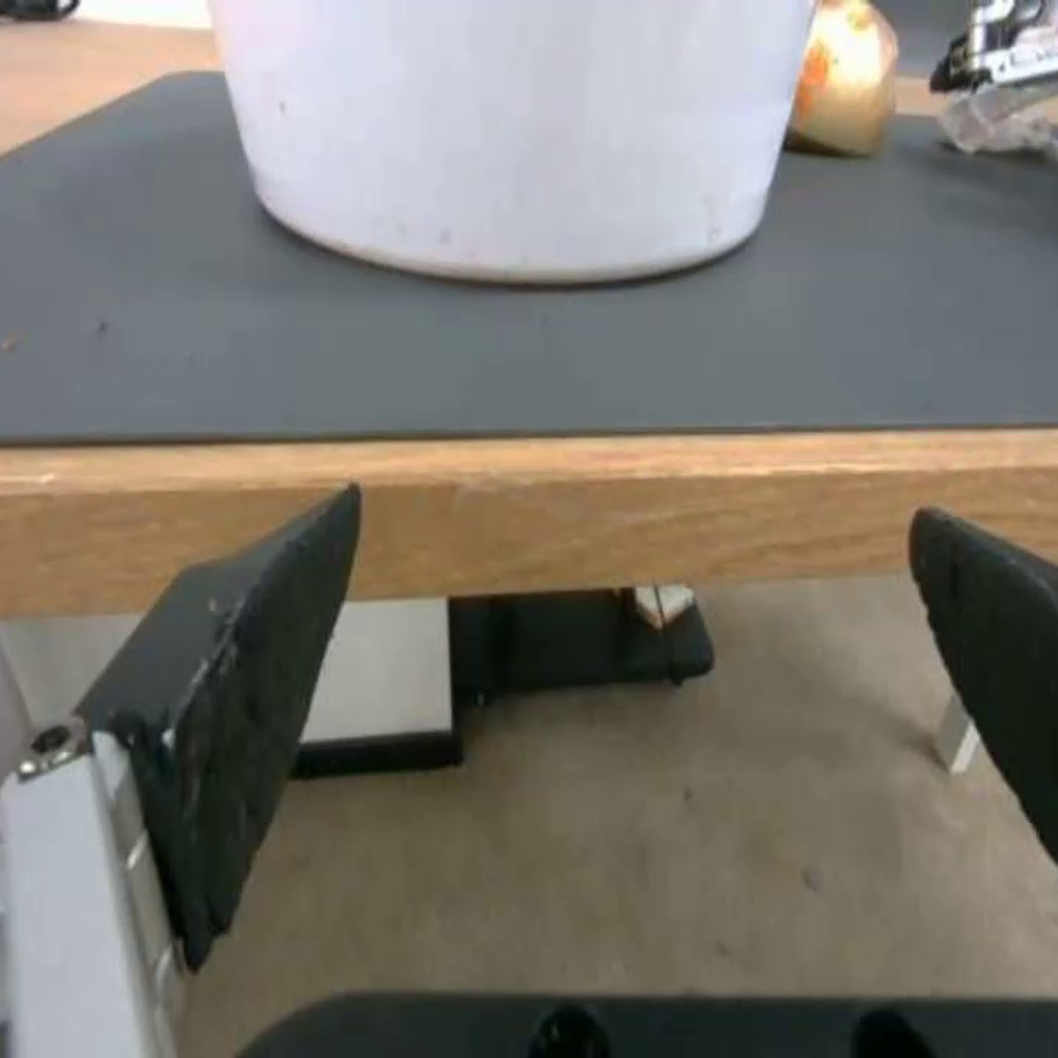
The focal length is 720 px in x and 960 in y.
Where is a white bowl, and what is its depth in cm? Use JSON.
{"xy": [512, 134], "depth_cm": 18.6}
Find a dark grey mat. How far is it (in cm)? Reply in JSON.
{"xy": [578, 340], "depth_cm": 19.4}
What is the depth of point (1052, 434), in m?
0.178
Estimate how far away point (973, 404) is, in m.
0.181
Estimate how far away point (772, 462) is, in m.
0.163
